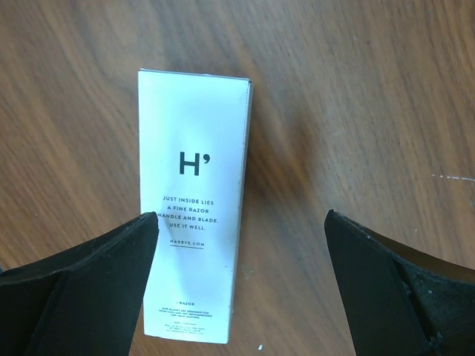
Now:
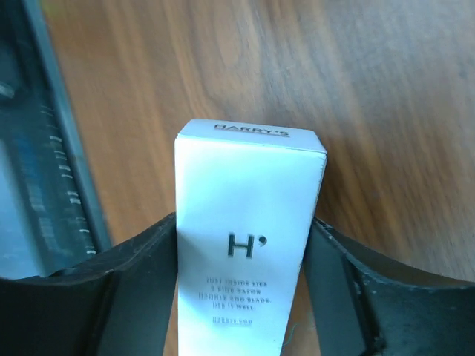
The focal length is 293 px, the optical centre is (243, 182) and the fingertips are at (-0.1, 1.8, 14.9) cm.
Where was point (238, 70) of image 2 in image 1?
[139, 49]
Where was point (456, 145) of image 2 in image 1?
[332, 104]
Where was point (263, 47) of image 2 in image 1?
[164, 27]
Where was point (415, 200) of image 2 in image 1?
[310, 149]
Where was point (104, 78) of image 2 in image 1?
out of view
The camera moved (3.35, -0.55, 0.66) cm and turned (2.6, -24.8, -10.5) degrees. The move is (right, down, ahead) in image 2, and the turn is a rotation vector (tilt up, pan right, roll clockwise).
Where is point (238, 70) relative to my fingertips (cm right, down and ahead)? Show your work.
Same point in image 1: (139, 49)
Lens distortion: small
Without the rotation = (139, 49) rotated by (-2.6, 24.8, 10.5) degrees = (293, 65)
Disparity in x = 293 - 238 = 55 px
Pixels from centre = 293 - 243 = 50 px
Depth = (focal length * move right - pixels from centre * move ahead) / disparity = (293 * 3.35 - 50 * 0.66) / 55 = (981.55 - 33) / 55 = 948.55 / 55 = 17.2 cm
Right of the camera = (x - centre x) * depth / focal length = (238 - 243) * 17.2 / 293 = -0.3 cm
Down from the camera = (y - centre y) * depth / focal length = (70 - 182) * 17.2 / 293 = -6.6 cm
Offset = (right, down, depth) - fingertips = (-0.3, -6.6, 17.2) - (-0.1, 1.8, 14.9) = (-0.2, -8.4, 2.3) cm
Between the fingers? no
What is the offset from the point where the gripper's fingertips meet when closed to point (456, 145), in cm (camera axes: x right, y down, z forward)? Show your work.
Same point in image 1: (332, 104)
Lens distortion: small
Without the rotation = (332, 104) rotated by (-2.6, 24.8, 10.5) degrees = (518, 134)
Disparity in x = 518 - 456 = 62 px
Pixels from centre = 518 - 243 = 275 px
Depth = (focal length * move right - pixels from centre * move ahead) / disparity = (293 * 3.35 - 275 * 0.66) / 62 = (981.55 - 181.5) / 62 = 800.05 / 62 = 12.9 cm
Right of the camera = (x - centre x) * depth / focal length = (456 - 243) * 12.9 / 293 = 9.4 cm
Down from the camera = (y - centre y) * depth / focal length = (145 - 182) * 12.9 / 293 = -1.6 cm
Offset = (right, down, depth) - fingertips = (9.4, -1.6, 12.9) - (-0.1, 1.8, 14.9) = (9.5, -3.4, -2.0) cm
Between the fingers? no
